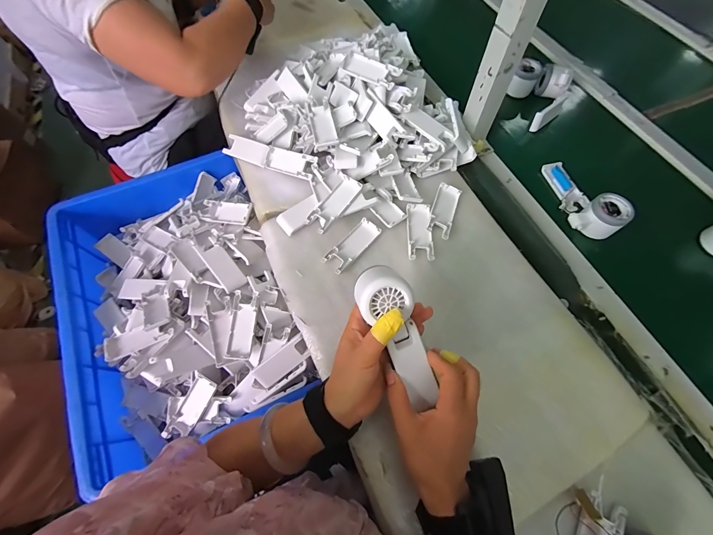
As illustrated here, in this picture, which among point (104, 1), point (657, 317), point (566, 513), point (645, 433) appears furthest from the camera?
point (657, 317)

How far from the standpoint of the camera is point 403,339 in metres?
0.35

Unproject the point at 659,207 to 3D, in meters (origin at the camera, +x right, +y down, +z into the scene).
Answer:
(0.564, -0.111, 0.576)

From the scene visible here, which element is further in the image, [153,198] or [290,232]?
[153,198]

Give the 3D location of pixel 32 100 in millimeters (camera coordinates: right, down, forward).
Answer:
(-1671, -860, 1598)

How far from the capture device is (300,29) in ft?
2.57

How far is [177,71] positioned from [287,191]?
0.26 meters

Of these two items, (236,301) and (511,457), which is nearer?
(511,457)

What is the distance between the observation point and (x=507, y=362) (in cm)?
41.9

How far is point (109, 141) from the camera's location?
2.341 ft

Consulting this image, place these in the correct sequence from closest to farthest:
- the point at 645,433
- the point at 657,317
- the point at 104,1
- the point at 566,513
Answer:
the point at 566,513
the point at 645,433
the point at 104,1
the point at 657,317

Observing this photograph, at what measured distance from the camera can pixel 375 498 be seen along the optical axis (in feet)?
1.17

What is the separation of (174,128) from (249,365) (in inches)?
23.04

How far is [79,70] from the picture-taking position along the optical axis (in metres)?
0.57

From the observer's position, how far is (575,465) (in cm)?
36.8

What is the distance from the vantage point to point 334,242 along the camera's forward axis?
0.49m

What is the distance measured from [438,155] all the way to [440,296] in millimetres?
243

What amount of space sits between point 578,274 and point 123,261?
0.83 metres

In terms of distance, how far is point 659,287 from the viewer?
22.16 inches

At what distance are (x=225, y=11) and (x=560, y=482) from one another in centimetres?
80.1

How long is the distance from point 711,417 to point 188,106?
1073mm

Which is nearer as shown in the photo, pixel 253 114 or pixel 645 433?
pixel 645 433

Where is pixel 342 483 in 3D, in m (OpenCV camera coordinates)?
(-0.021, 0.312, 0.447)
